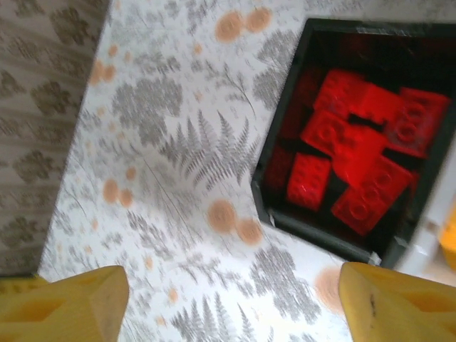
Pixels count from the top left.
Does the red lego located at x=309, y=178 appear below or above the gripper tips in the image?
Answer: Above.
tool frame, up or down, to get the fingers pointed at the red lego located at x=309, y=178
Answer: Down.
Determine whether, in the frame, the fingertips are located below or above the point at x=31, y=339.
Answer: Above.
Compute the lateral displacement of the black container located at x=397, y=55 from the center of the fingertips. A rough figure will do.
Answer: Right by 13 centimeters.
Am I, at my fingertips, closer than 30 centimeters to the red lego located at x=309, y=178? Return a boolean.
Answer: True
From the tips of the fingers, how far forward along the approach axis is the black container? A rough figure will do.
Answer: About 15 centimeters.
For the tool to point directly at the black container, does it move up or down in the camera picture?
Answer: Up.
